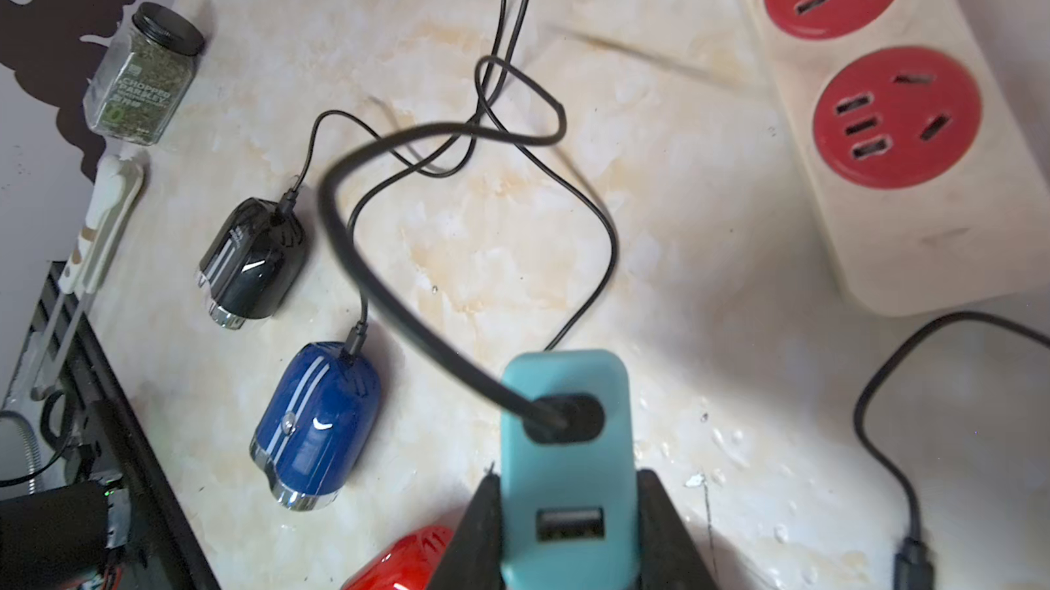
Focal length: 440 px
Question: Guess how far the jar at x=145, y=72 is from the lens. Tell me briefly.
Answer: It's 14.0 inches away.

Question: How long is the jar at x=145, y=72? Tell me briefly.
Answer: 4.4 inches.

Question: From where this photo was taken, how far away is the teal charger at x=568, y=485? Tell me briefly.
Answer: Approximately 3.3 inches.

